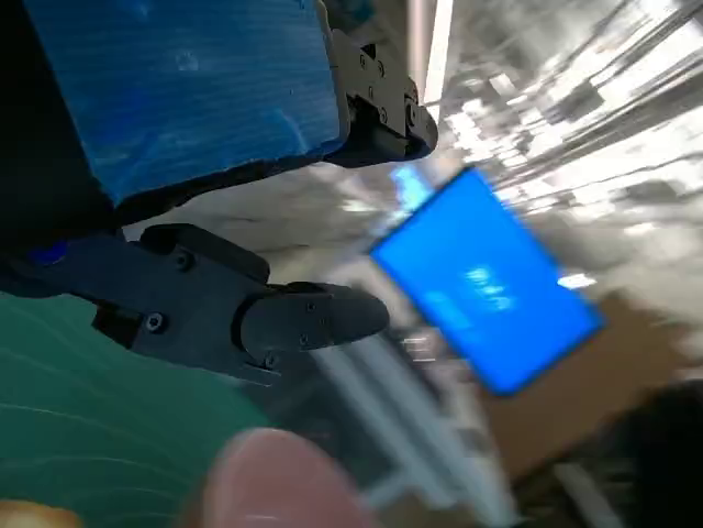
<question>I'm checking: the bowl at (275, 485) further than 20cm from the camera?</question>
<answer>yes</answer>
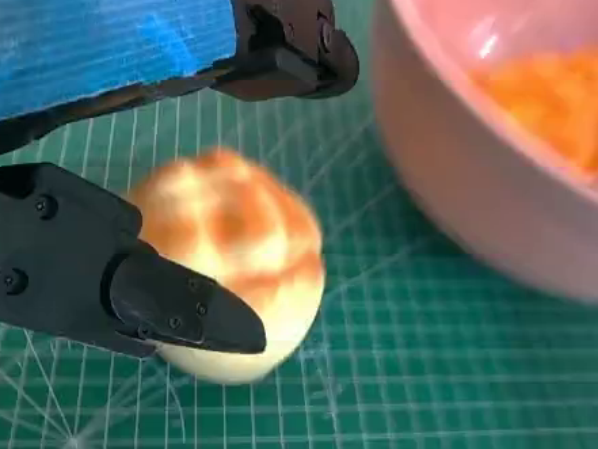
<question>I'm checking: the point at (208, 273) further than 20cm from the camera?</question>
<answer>no</answer>
